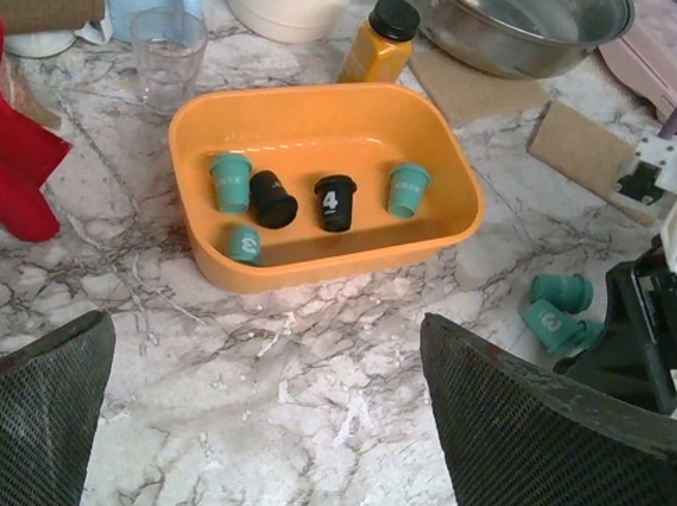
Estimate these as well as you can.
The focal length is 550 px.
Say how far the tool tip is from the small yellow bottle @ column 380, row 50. 39.8 cm
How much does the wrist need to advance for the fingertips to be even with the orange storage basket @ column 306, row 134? 32.6 cm
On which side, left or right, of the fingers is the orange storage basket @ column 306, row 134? Right
